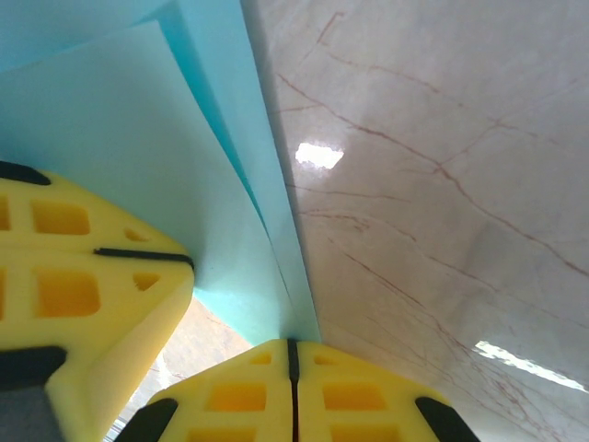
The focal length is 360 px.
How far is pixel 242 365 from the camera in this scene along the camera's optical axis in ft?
0.245

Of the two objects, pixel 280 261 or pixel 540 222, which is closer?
pixel 540 222

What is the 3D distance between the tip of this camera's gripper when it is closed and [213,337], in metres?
0.027

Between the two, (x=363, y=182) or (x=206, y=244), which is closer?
(x=363, y=182)

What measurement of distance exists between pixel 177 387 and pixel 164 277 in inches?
0.87

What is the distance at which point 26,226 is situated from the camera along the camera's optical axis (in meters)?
0.067

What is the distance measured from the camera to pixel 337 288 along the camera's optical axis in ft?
0.245

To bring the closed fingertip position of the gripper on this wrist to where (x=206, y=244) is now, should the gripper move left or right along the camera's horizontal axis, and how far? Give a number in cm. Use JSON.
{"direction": "left", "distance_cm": 2.0}

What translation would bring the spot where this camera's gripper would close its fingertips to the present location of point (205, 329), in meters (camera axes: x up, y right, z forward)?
(0.004, -0.026, 0.013)

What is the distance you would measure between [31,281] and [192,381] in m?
0.033

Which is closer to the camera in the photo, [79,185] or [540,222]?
[540,222]

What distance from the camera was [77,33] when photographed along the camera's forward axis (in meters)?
0.065

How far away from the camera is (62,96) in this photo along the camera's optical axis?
7.3 centimetres

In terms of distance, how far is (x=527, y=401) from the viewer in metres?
0.069

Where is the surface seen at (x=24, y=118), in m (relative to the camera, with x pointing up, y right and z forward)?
(0.023, -0.059, 0.080)

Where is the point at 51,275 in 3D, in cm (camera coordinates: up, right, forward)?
(-0.9, -4.2, 6.3)

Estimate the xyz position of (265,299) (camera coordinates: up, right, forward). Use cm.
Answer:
(-1.8, -0.6, 8.5)

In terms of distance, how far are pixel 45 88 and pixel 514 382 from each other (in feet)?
0.361

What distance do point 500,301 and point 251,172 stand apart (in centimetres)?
4.8

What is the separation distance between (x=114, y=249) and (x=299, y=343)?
0.151 ft

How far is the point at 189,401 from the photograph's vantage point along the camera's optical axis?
6.2 centimetres

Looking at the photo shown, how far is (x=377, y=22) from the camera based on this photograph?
0.152 ft

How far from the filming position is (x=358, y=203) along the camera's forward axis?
0.203 feet
